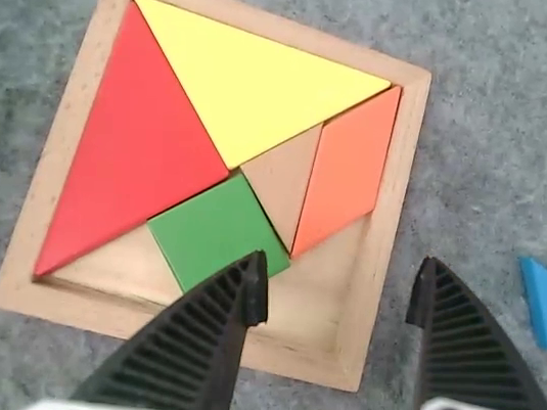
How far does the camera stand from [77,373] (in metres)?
0.160

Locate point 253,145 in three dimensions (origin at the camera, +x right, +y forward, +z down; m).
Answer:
(-0.007, 0.167, -0.021)

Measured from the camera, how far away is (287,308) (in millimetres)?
168

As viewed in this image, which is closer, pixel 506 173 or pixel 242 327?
pixel 242 327

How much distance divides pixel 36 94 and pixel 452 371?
168 mm

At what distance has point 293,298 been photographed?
16.9cm

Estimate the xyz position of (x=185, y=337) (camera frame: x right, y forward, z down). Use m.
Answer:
(-0.018, 0.095, 0.027)

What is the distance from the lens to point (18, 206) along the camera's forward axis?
0.549 feet

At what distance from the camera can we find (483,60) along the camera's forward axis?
0.621ft

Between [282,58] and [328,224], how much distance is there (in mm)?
65

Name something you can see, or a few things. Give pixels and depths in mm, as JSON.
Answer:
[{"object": "tray", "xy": [272, 31], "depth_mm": 174}]

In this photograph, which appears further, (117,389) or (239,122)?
(239,122)

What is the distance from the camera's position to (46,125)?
0.174 m

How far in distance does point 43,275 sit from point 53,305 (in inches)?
0.41

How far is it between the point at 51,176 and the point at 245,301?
0.090 meters

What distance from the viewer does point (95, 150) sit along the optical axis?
163mm

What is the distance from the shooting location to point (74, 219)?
0.160 meters

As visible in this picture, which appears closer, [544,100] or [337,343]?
[337,343]
